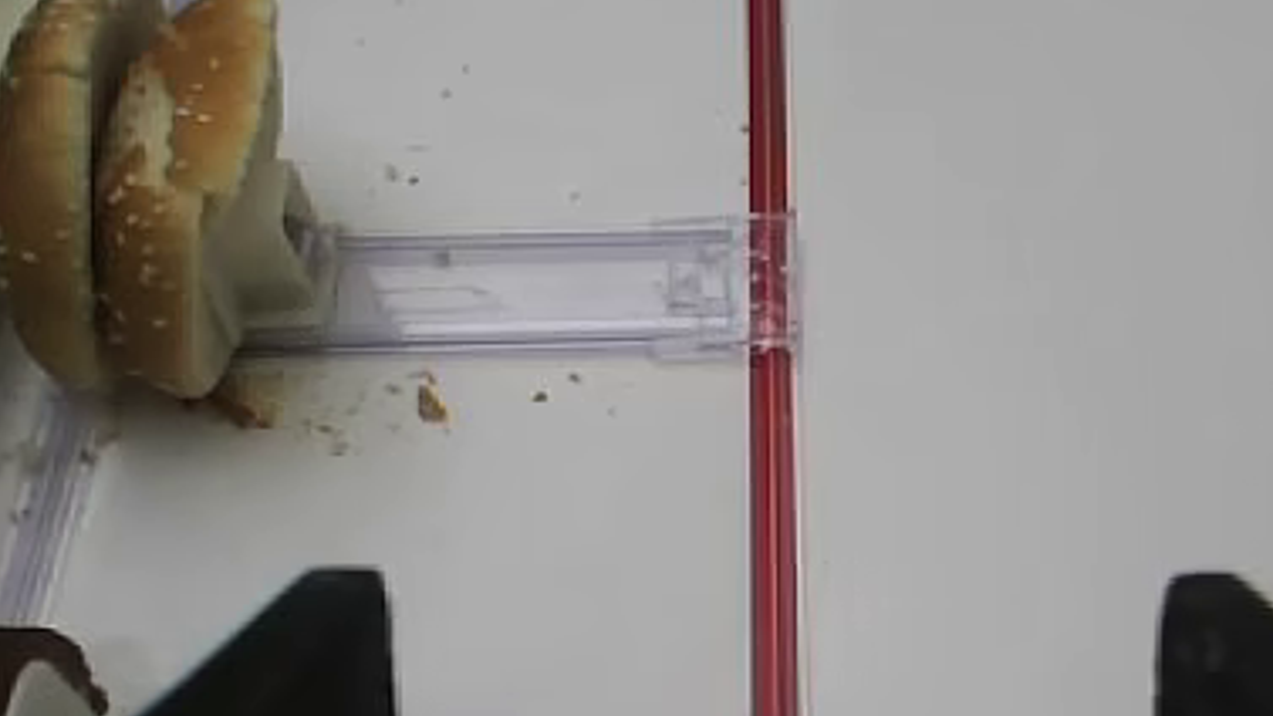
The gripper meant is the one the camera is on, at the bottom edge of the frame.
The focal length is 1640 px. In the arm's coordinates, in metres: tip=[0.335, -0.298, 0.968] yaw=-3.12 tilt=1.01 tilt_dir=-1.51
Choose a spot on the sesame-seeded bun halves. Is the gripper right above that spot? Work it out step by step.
Sesame-seeded bun halves: pixel (140, 190)
Where the gripper would land: below the image
Error right in the image ≈ -0.134 m
Error up in the image ≈ 0.158 m
Image right, in the arm's axes = (cos(yaw), sin(yaw)) = (cos(-3.12), sin(-3.12)) = (-1.000, -0.022)
Image up, in the arm's axes = (-sin(yaw), cos(yaw)) = (0.022, -1.000)
Move = error right * image right + error up * image up = -0.134 * (-1.000, -0.022) + 0.158 * (0.022, -1.000) = (0.137, -0.155) m
Goal = tip + move = (0.335, -0.298) + (0.137, -0.155) = (0.472, -0.453) m
Distance to move = sqrt(0.137^2 + (-0.155)^2) = 0.207 m
Lined up (within 0.02 m)? 0.207 >= 0.02, so no
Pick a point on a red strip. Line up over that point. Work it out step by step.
Red strip: pixel (764, 332)
Where the gripper would land: below the image
Error right in the image ≈ -0.013 m
Error up in the image ≈ 0.173 m
Image right, in the arm's axes = (cos(yaw), sin(yaw)) = (cos(-3.12), sin(-3.12)) = (-1.000, -0.022)
Image up, in the arm's axes = (-sin(yaw), cos(yaw)) = (0.022, -1.000)
Move = error right * image right + error up * image up = -0.013 * (-1.000, -0.022) + 0.173 * (0.022, -1.000) = (0.017, -0.173) m
Goal = tip + move = (0.335, -0.298) + (0.017, -0.173) = (0.352, -0.471) m
Distance to move = sqrt(0.017^2 + (-0.173)^2) = 0.174 m
Lined up before moving (within 0.02 m)? 0.174 >= 0.02, so no
